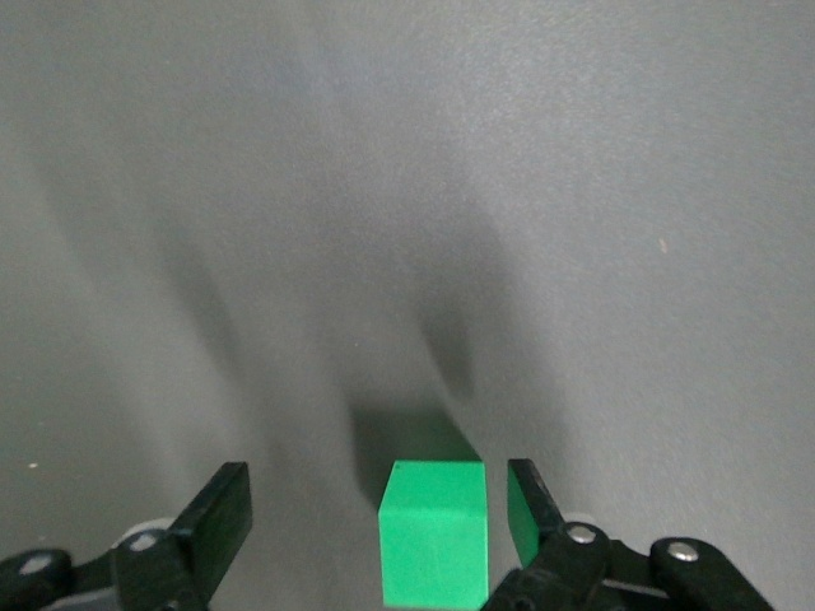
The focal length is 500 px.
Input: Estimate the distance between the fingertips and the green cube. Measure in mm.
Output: 21mm
